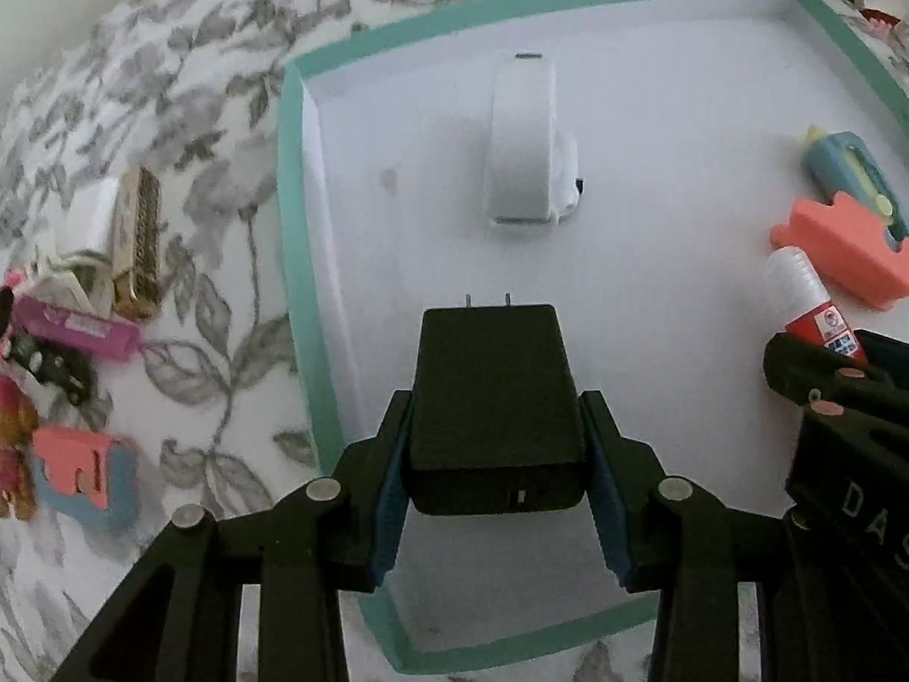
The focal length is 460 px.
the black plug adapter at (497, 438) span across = 3.7 centimeters
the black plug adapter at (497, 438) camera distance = 9.4 centimeters
